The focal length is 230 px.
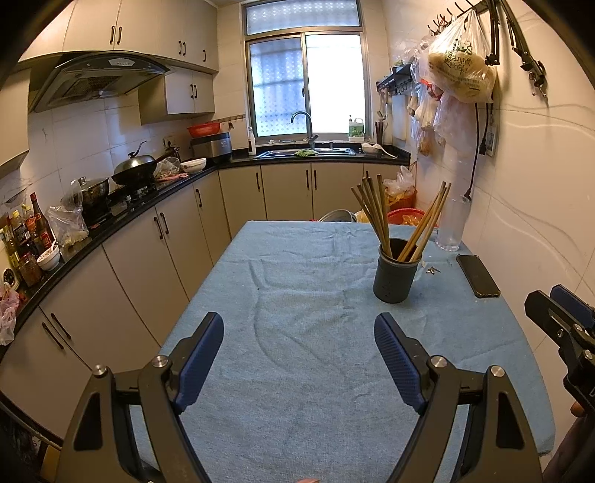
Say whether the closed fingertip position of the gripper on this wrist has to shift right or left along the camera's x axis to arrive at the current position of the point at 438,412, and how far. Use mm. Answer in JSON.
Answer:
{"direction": "right", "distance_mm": 44}

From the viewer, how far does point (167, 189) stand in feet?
3.590

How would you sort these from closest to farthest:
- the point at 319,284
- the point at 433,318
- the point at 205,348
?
the point at 205,348 < the point at 433,318 < the point at 319,284

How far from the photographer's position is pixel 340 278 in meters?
0.476

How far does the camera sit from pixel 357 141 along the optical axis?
1844mm

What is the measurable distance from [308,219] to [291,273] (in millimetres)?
1279

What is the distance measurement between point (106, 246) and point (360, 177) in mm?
1539

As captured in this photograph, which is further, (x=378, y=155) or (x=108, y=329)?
(x=378, y=155)

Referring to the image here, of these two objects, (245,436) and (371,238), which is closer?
(245,436)

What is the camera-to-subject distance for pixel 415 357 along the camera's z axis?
0.075m

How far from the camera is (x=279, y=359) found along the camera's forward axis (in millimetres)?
318

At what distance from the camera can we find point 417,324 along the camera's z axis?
0.351m

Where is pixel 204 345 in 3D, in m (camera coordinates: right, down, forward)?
(-0.040, 0.039, 0.088)

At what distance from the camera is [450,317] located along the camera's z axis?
0.352 metres

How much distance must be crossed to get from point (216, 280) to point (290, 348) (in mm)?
242

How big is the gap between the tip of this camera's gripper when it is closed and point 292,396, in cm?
20.5

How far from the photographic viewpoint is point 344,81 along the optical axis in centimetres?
161.8

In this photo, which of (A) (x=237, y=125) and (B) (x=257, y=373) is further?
(A) (x=237, y=125)

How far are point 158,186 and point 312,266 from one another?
117.6cm

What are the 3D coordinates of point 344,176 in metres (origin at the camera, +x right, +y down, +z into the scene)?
(0.327, -0.548, 1.502)

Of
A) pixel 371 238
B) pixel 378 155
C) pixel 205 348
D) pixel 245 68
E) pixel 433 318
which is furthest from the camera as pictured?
pixel 245 68

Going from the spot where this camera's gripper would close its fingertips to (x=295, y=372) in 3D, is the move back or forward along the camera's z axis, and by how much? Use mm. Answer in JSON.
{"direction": "forward", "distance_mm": 166}

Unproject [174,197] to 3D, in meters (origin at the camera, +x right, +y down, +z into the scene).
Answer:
(-0.700, -0.329, 1.143)

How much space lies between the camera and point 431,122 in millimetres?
781

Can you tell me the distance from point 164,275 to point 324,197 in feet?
3.889

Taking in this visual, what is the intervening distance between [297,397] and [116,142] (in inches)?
69.39

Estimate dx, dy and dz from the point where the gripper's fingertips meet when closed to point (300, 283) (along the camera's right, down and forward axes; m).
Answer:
(0.007, 0.023, 0.335)
